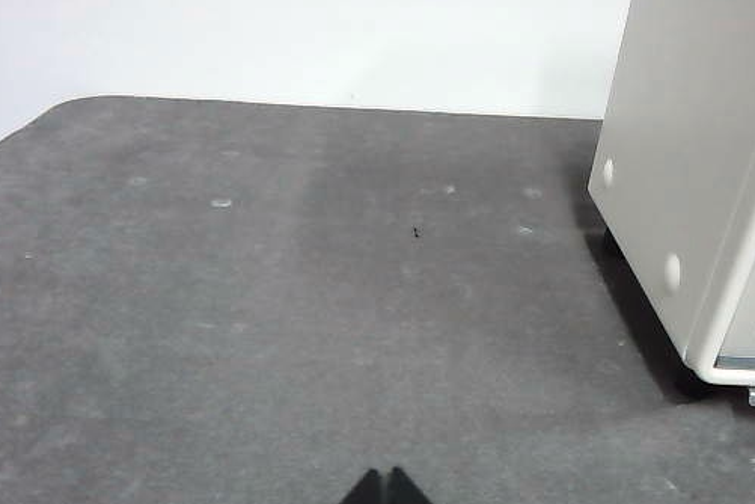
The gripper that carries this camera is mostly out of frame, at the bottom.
Give the depth of the cream boxy toaster oven near (725, 177) relative to the camera. No need to be exact. Answer in a sentence.
Judging by eye, the cream boxy toaster oven near (725, 177) is 0.28 m from the camera.

Give the two-axis move, ignoring depth, that centers the gripper on the cream boxy toaster oven near (725, 177). No need to be exact. Answer in a sentence.
Relative to where the gripper currently aims, the cream boxy toaster oven near (725, 177) lies 0.14 m right and 0.03 m up.

